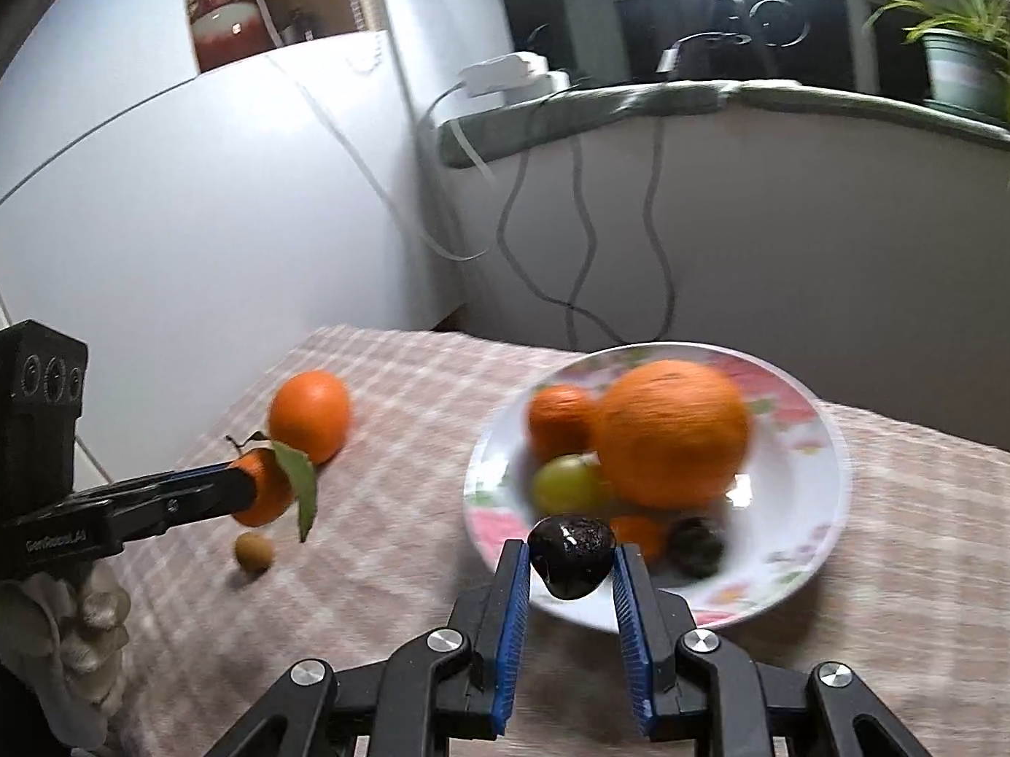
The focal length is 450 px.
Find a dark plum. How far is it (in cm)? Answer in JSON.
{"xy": [570, 554], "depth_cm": 11.8}
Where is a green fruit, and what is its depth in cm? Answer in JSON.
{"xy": [566, 483], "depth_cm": 19.8}
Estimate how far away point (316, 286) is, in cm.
50.6
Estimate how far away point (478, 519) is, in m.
0.193
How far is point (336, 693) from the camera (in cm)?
6.4
